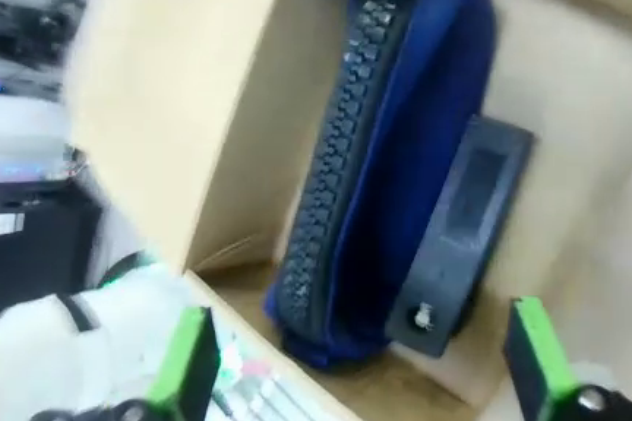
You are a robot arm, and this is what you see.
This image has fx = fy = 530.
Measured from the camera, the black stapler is 256 millimetres away.
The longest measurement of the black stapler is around 125 millimetres.
